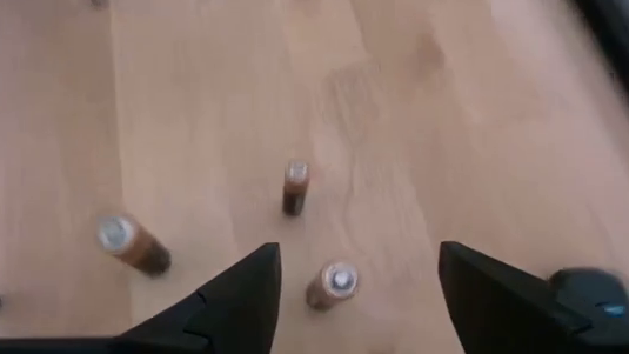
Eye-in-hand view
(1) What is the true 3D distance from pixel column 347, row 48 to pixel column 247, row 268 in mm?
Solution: 173 mm
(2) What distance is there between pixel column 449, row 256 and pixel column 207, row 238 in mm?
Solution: 113 mm
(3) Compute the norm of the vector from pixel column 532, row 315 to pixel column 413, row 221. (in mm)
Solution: 124 mm
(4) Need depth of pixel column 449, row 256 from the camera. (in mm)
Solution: 96 mm
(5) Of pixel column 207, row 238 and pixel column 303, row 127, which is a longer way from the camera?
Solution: pixel column 303, row 127
